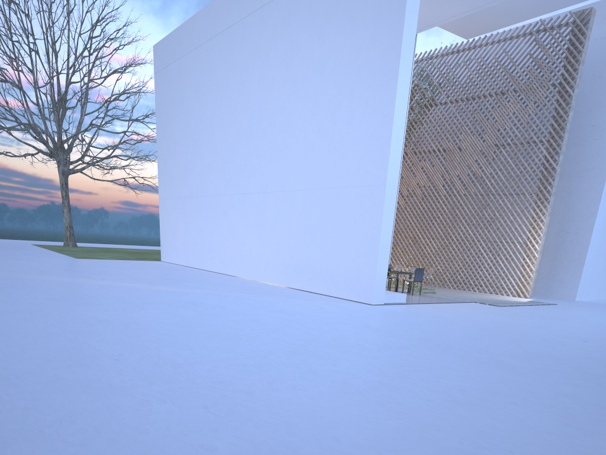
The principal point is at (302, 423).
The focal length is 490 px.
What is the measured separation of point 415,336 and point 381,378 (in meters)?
1.56

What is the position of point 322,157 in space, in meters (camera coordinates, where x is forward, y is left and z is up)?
(6.54, -0.27, 3.56)

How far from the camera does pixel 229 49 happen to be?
7.99 m

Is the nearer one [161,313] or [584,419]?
[584,419]

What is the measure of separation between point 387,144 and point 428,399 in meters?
4.36

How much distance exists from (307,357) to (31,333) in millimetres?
1936

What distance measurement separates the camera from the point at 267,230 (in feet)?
25.9

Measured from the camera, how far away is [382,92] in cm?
555

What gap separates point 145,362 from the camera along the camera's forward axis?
285 cm

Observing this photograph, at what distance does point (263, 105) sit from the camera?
24.5 feet

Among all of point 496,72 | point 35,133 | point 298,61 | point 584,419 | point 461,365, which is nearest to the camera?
point 584,419

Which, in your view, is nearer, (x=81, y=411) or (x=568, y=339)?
(x=81, y=411)

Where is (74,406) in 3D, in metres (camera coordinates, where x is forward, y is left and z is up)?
(2.10, 0.98, 0.07)

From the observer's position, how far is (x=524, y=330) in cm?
503

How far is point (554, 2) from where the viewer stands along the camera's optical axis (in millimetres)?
6634

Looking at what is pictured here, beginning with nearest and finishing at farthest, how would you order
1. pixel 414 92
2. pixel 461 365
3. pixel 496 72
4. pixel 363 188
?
pixel 461 365 < pixel 363 188 < pixel 496 72 < pixel 414 92

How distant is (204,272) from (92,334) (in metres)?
6.38

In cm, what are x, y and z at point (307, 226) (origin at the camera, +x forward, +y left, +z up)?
(703, -6, 285)

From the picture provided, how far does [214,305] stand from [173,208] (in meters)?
6.85

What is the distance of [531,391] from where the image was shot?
2796 millimetres

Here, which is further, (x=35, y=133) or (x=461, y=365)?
(x=35, y=133)

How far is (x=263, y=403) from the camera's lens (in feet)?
7.55

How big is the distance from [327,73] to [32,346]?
548 cm
